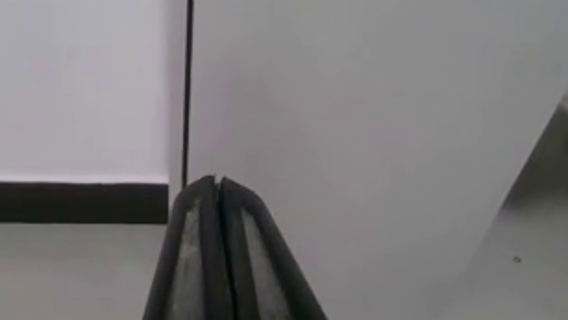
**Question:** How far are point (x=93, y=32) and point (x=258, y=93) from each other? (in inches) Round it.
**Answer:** Roughly 11 in.

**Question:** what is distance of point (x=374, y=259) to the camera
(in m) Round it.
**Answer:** Point (x=374, y=259) sits about 0.44 m away.

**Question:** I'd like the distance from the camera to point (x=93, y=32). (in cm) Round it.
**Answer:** Roughly 54 cm from the viewpoint.

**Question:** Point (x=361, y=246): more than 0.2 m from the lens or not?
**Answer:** yes

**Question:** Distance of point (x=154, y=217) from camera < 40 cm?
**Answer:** no

